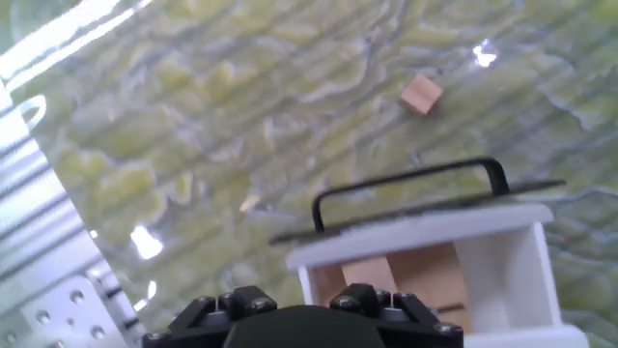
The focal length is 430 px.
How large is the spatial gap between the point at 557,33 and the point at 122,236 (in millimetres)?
511

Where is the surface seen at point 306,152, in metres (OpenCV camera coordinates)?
(-0.006, -0.019, 0.470)

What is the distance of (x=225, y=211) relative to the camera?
477 mm

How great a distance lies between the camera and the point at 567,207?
453mm

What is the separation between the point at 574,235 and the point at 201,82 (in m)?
0.425

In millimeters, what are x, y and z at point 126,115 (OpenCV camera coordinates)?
(-205, -60, 481)

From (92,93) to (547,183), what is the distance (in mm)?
495

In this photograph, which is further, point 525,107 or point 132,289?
point 132,289

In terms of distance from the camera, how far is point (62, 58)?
484mm

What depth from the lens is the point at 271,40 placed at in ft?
1.541

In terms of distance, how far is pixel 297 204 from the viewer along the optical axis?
47.2 cm

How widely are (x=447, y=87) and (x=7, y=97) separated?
1.589ft

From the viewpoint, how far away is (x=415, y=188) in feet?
1.519

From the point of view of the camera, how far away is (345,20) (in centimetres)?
46.4

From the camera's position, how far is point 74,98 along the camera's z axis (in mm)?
484

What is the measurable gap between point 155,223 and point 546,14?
18.43 inches

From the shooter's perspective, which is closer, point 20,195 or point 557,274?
point 557,274

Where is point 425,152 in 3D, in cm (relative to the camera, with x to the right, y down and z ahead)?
(12.0, -1.9, 46.2)

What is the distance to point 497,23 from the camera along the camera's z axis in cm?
45.4

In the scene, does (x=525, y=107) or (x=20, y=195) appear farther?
(x=20, y=195)

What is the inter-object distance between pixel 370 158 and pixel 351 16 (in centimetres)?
15.1
